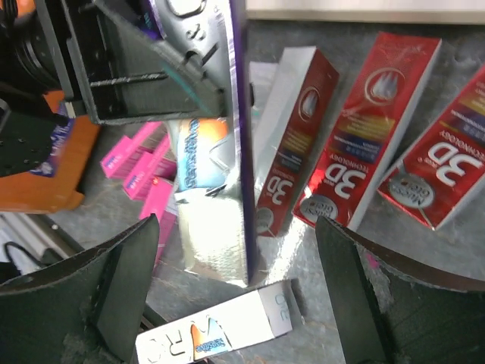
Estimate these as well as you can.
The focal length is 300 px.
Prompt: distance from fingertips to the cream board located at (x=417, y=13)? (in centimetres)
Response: 24.3

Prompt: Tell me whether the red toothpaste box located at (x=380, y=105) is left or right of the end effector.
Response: right

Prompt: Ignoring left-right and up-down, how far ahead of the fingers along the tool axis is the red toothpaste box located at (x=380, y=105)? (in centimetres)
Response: 14.8

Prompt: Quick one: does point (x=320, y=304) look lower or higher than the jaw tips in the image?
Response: lower

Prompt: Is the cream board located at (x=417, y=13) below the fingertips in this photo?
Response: no

